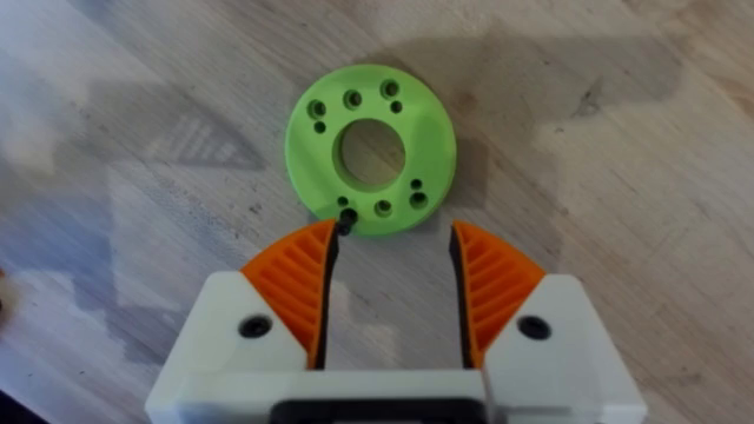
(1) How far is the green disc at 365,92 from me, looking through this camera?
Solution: Depth: 0.211 meters.
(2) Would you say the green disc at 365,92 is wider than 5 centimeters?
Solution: yep
